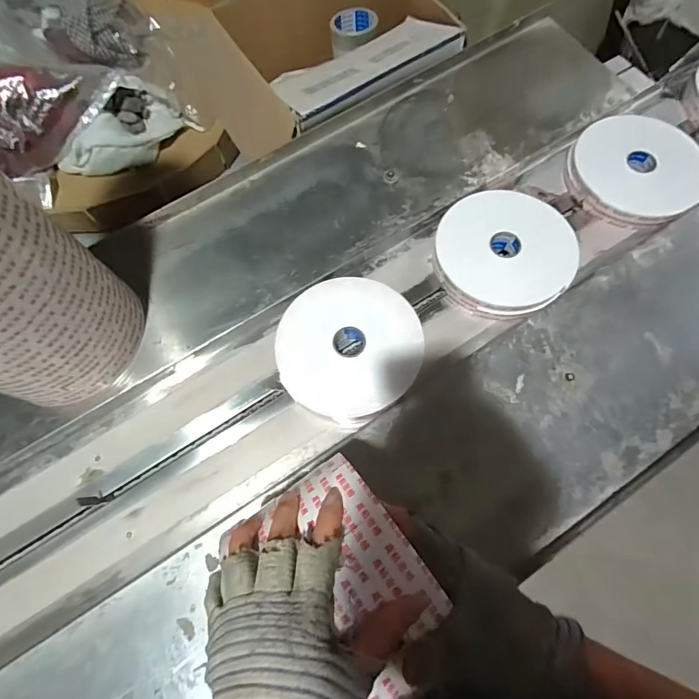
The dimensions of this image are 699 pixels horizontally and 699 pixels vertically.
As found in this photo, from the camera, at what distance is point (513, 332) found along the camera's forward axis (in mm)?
522

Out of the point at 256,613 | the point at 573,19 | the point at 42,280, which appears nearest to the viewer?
the point at 256,613

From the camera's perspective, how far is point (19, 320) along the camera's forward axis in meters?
0.375

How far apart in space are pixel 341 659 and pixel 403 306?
375 millimetres

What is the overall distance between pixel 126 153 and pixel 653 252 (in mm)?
945

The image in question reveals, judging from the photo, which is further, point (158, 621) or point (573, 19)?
point (573, 19)

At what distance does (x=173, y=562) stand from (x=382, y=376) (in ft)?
1.002

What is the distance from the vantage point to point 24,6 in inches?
37.57

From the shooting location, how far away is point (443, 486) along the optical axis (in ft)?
1.522

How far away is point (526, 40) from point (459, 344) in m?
0.523

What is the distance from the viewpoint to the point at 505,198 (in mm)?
575

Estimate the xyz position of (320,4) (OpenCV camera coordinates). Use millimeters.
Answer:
(-54, -641, 774)

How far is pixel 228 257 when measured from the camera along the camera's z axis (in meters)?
0.570

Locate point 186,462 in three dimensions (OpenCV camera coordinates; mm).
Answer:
(-202, 140, 515)

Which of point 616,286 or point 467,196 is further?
point 467,196

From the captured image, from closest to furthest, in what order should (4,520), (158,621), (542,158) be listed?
(158,621), (4,520), (542,158)

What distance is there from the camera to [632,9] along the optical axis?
29.03 inches

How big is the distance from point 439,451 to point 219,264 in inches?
14.78

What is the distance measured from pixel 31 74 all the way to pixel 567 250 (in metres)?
0.971

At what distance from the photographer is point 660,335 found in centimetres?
51.0

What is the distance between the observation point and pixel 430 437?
0.478 meters

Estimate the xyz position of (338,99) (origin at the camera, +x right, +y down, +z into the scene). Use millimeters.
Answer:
(-16, -365, 609)

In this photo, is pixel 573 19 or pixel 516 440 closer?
pixel 516 440
